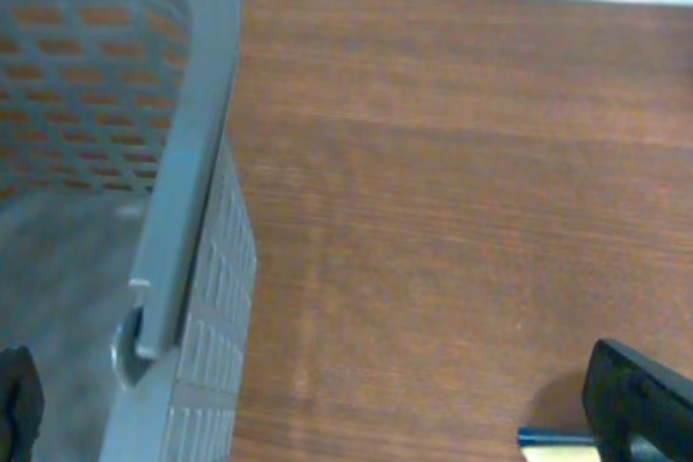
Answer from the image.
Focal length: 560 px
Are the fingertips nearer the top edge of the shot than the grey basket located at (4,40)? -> no
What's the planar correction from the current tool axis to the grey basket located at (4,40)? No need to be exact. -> left: 7 inches and up: 0 inches
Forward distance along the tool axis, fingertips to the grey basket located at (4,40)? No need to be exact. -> 10 inches
